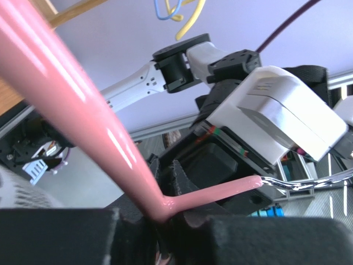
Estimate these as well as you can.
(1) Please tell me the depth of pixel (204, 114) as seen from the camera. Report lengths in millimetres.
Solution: 223 mm from the camera.
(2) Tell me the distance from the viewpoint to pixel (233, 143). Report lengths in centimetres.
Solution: Around 15.6 cm.
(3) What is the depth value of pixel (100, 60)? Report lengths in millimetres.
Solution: It's roughly 725 mm from the lens.
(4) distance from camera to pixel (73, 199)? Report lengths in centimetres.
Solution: Pixel (73, 199) sits about 60.4 cm away.
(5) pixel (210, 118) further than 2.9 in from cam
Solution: yes
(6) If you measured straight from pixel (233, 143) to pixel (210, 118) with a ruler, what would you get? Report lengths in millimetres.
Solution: They're about 26 mm apart.
